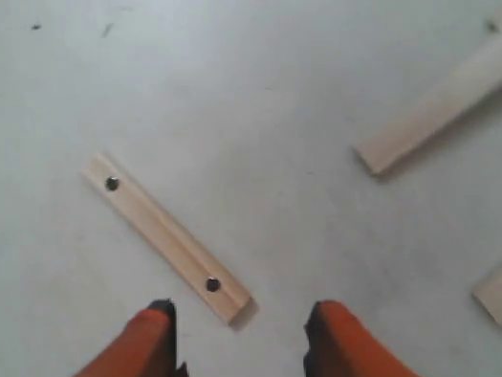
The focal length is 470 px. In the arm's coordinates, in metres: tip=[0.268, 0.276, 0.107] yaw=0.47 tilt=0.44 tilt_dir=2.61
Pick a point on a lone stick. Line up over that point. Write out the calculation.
Lone stick: pixel (165, 236)
Going straight down, the gripper lands at: (301, 277)
Error right in the image ≈ -0.069 m
Error up in the image ≈ 0.018 m
Image right, in the arm's axes = (cos(yaw), sin(yaw)) = (cos(0.47), sin(0.47)) = (0.892, 0.453)
Image up, in the arm's axes = (-sin(yaw), cos(yaw)) = (-0.453, 0.892)
Move = error right × image right + error up × image up = -0.069 × (0.892, 0.453) + 0.018 × (-0.453, 0.892) = (-0.070, -0.015) m
Target = tip + move = (0.268, 0.276) + (-0.070, -0.015) = (0.198, 0.261) m
Length of the move = √((-0.070)² + (-0.015)²) = 0.072 m
Lined up before moving (within 0.02 m)? 0.072 ≥ 0.02, so no
